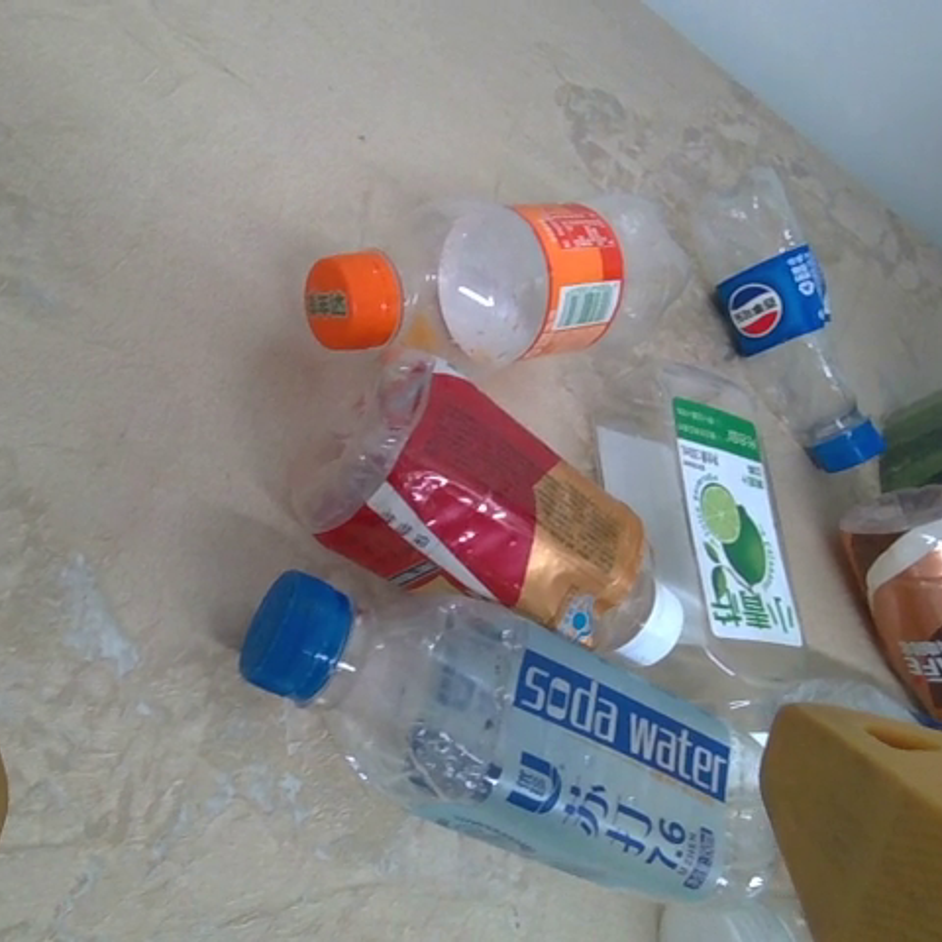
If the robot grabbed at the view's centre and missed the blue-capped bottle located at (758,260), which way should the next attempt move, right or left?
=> right
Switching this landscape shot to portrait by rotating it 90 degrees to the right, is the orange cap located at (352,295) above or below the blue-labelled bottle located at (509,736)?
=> above
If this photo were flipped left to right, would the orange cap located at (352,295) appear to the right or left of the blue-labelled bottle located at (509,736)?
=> right
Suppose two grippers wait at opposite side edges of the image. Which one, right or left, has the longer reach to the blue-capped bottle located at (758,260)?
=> left
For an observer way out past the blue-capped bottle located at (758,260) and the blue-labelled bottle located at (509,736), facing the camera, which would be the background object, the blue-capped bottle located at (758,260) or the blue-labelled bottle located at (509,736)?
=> the blue-labelled bottle
